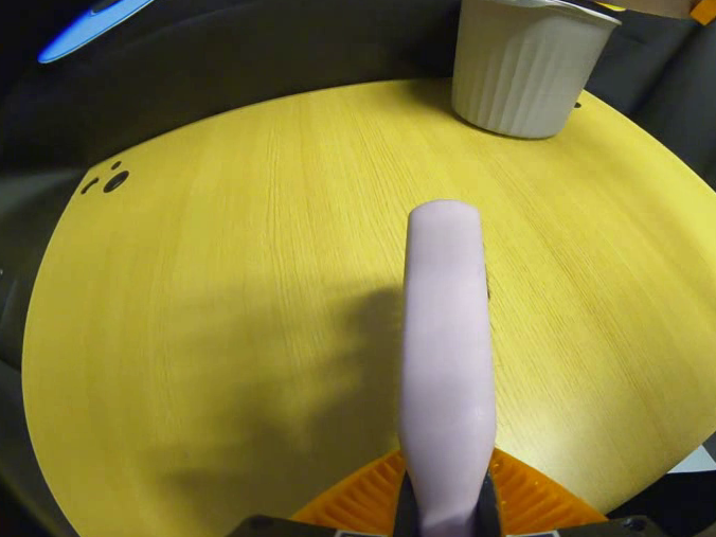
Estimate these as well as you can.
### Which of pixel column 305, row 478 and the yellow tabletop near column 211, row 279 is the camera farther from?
The yellow tabletop near column 211, row 279 sits farther back.

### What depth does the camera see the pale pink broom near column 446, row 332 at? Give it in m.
Depth: 0.112 m.

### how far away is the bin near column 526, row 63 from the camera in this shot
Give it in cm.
Roughly 27.5 cm from the viewpoint.

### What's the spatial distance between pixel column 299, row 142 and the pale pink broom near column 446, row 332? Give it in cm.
Looks like 36.6 cm.

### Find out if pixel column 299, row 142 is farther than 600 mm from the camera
no

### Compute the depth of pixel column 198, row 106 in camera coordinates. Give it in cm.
I'd estimate 45.0 cm.

